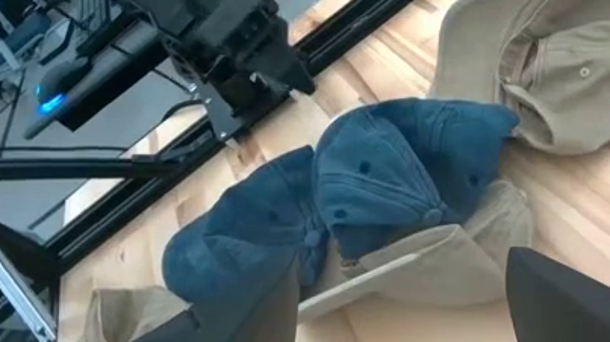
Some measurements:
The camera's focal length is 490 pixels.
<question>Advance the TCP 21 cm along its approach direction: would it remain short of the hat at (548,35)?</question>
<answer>yes</answer>
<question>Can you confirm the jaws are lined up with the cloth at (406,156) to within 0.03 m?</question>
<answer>no</answer>
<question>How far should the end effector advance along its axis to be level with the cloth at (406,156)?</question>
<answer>I'd say 0.226 m.</answer>
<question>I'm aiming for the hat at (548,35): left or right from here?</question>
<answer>Confirmed: right.</answer>
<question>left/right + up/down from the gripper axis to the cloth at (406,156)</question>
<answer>Move 0.021 m to the right and 0.044 m down.</answer>
